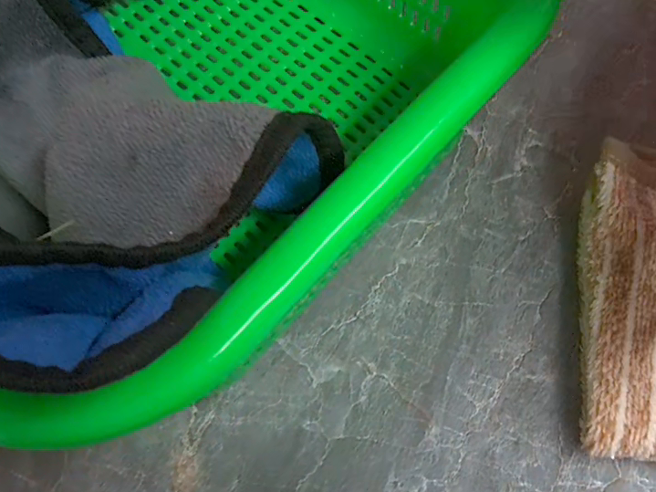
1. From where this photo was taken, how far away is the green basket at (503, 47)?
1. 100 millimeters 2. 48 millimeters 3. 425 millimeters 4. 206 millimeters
4
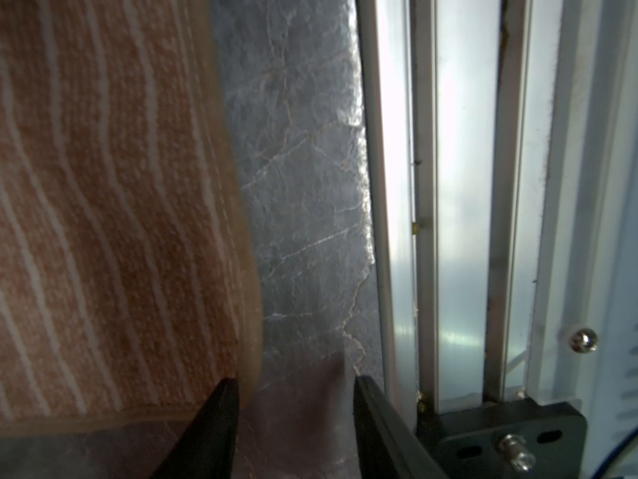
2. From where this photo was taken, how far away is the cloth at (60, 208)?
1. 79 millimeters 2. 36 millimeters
1
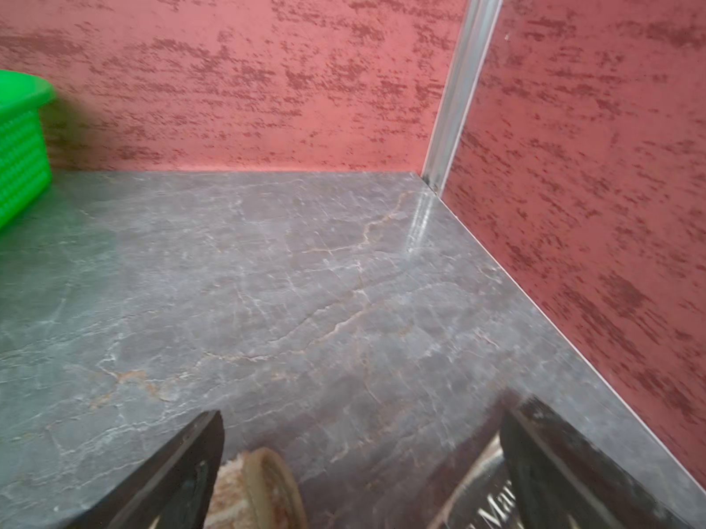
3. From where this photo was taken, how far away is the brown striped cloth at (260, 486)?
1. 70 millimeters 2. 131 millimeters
2
